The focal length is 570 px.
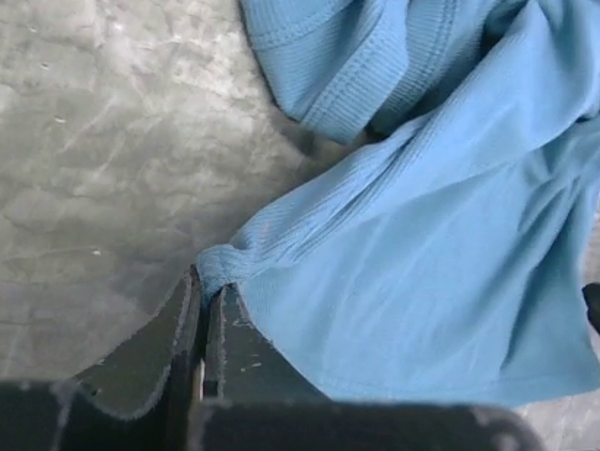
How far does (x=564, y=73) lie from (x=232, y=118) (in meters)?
0.119

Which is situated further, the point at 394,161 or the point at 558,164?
the point at 558,164

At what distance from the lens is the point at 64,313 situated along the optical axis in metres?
0.176

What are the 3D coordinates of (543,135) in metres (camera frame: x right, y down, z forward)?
(0.083, -0.031, 0.206)

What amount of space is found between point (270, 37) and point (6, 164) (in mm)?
98

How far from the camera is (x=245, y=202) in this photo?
0.712 ft

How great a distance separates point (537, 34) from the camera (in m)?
0.205

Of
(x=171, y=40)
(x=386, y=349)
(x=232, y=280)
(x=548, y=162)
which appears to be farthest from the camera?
(x=548, y=162)

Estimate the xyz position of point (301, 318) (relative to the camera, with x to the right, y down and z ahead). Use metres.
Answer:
(0.000, 0.034, 0.208)

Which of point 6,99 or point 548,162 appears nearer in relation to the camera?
point 6,99

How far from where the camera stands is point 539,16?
8.16 inches

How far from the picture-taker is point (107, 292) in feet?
0.607

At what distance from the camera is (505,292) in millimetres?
284

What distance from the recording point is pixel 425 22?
199mm

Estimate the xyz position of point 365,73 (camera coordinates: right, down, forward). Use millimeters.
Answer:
(21, -49, 188)

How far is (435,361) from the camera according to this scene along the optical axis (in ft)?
0.868

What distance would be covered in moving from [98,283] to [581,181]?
240 mm

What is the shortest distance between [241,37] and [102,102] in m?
0.057

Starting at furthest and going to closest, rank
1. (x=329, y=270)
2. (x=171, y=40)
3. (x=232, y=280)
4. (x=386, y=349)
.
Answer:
1. (x=386, y=349)
2. (x=329, y=270)
3. (x=171, y=40)
4. (x=232, y=280)

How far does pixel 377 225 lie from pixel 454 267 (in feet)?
0.195

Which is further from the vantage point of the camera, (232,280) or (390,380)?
(390,380)

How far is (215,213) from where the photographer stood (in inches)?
8.21

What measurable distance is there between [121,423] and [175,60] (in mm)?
160
